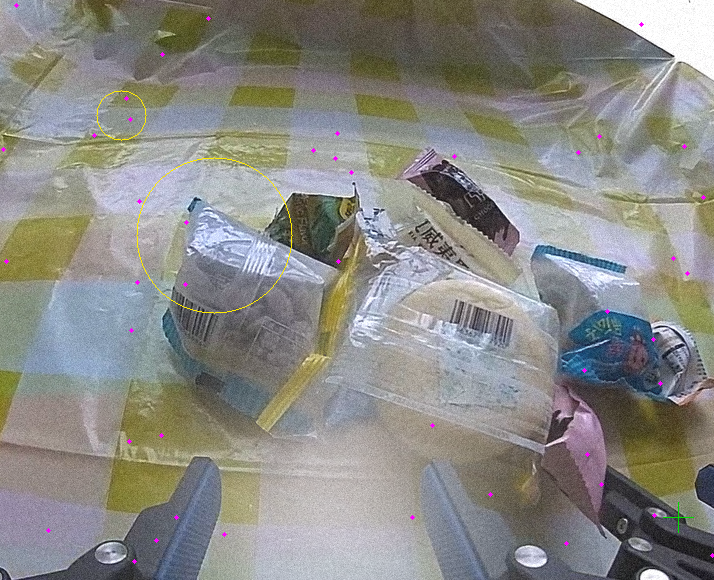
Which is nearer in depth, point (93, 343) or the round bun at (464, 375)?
The round bun at (464, 375)

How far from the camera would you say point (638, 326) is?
7.2 in

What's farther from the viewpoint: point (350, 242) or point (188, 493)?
Point (350, 242)

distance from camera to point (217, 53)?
16.2 in

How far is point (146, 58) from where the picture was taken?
15.0 in

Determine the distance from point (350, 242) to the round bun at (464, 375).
3.1 in

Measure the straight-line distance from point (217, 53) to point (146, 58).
2.9 in

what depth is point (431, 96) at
17.3 in

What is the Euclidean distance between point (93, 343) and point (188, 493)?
4.5 in

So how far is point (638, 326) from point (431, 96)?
13.5 in

